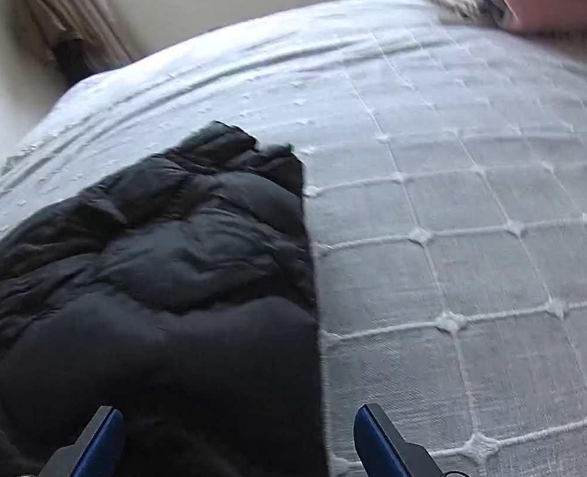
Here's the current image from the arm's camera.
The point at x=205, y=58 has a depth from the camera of 925 millimetres.
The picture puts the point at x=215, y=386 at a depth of 144 millimetres.
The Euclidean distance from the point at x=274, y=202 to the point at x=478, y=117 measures 313 millimetres.
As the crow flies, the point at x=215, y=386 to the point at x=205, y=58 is 993 millimetres.
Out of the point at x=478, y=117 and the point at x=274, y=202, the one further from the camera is the point at x=478, y=117.
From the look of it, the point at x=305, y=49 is 724 millimetres from the camera.
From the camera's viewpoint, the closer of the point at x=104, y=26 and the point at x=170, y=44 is the point at x=104, y=26.
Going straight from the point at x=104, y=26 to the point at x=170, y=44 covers 504 millimetres.
